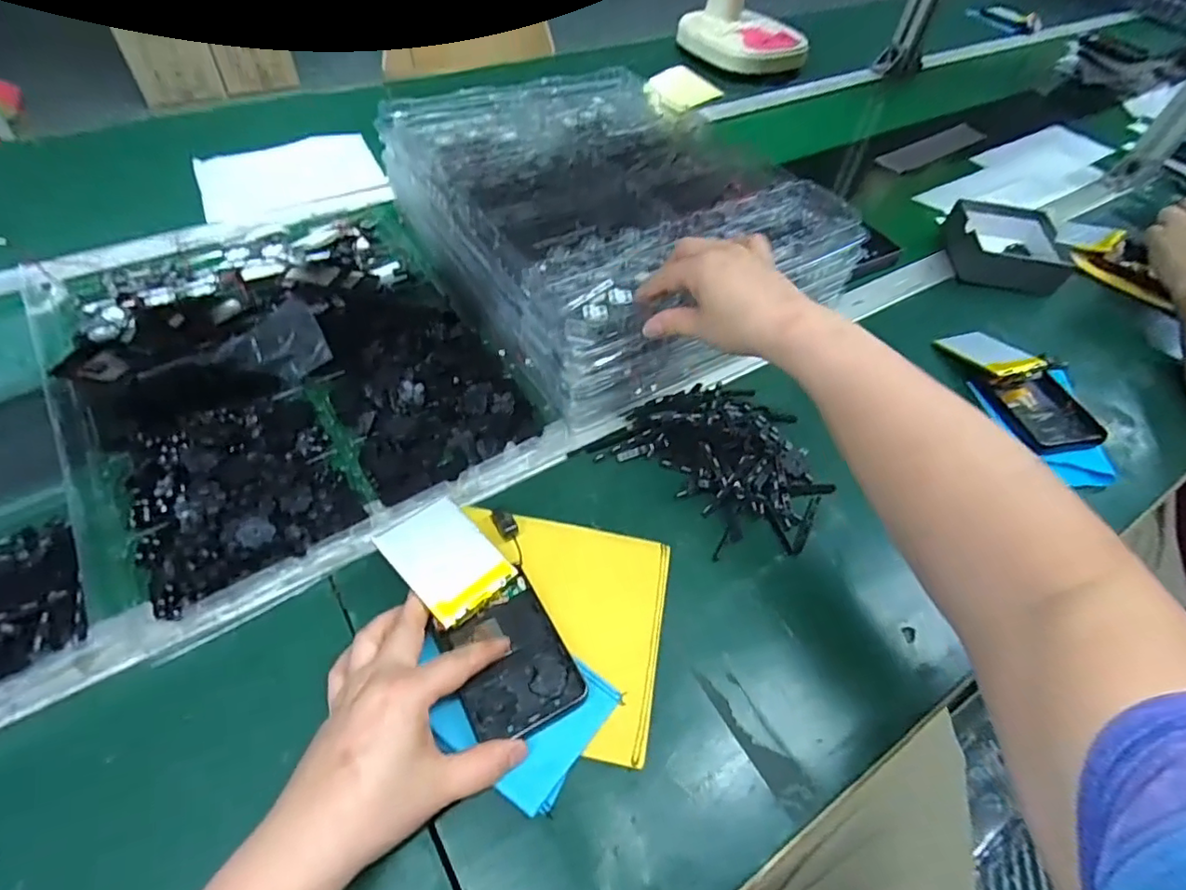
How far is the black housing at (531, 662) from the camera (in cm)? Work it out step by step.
Edge pixels: (474, 613), (541, 728)
True size: about 8.6 cm
Size in the image = sqrt((541 - 474)^2 + (728 - 613)^2) = 133 px
Focal length: about 570 px
Distance from the camera = focal length * true size / size in the image = 570 * 8.6 / 133 = 36.9 cm
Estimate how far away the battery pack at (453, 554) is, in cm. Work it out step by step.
Edge pixels: (406, 516), (480, 607)
True size: about 8.0 cm
Size in the image = sqrt((480 - 406)^2 + (607 - 516)^2) = 117 px
Distance from the camera = focal length * true size / size in the image = 570 * 8.0 / 117 = 39.0 cm
